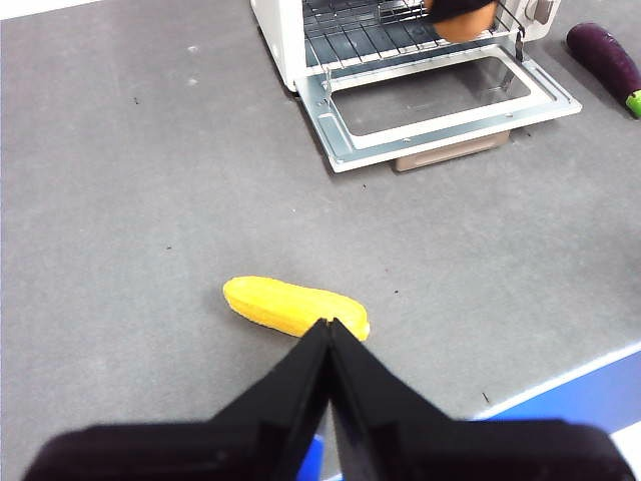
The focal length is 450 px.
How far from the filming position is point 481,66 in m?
0.61

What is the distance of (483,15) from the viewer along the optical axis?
0.40 metres

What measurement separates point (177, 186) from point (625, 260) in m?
0.47

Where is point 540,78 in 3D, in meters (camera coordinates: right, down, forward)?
(0.243, -0.186, 0.524)

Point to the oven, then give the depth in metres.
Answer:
(400, 50), 0.565 metres

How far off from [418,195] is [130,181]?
321mm

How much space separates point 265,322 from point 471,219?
0.776 feet

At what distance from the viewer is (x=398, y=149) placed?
46.3 centimetres

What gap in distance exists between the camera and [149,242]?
0.47 metres

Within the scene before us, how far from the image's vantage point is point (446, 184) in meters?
0.50

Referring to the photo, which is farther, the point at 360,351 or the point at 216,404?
the point at 216,404

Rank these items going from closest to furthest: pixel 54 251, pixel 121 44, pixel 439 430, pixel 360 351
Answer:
1. pixel 439 430
2. pixel 360 351
3. pixel 54 251
4. pixel 121 44

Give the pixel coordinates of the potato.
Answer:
[462, 19]

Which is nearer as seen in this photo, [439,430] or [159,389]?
[439,430]

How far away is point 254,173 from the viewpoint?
0.52 meters

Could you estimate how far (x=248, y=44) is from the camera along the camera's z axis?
66.0 centimetres

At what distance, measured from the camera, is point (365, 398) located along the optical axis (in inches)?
3.36

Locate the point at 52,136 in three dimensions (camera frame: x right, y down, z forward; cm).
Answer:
(-33.7, -12.8, 55.9)

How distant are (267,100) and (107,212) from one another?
0.792 feet
